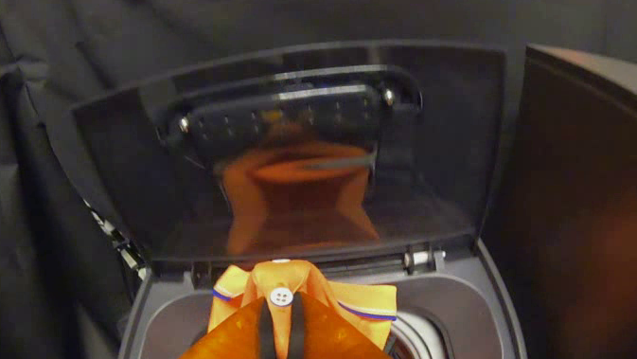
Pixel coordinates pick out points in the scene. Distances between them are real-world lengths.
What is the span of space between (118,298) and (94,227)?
34.3 centimetres

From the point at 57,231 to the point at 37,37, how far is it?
1.869 ft

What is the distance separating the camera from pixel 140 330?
0.203m

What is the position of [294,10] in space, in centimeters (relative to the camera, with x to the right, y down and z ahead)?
(-3.3, -34.1, 47.3)

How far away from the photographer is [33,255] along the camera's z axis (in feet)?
1.594

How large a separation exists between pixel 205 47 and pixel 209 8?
0.090 metres

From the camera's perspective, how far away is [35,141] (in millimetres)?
481

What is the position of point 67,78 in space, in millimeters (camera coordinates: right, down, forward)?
(-559, -266, 496)

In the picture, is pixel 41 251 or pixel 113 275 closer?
pixel 41 251

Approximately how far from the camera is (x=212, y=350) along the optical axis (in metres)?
0.088

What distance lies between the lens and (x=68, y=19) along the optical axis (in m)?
0.426

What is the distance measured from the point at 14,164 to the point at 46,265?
0.323 meters

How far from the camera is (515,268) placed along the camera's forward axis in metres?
0.288

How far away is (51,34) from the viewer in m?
0.417

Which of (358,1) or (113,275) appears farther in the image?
(113,275)

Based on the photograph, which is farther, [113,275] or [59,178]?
[113,275]

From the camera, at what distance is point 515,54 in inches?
20.21

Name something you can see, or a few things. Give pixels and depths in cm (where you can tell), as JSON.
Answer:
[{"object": "washing machine", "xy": [501, 352]}, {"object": "orange garment", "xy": [342, 343], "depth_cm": 9.7}]
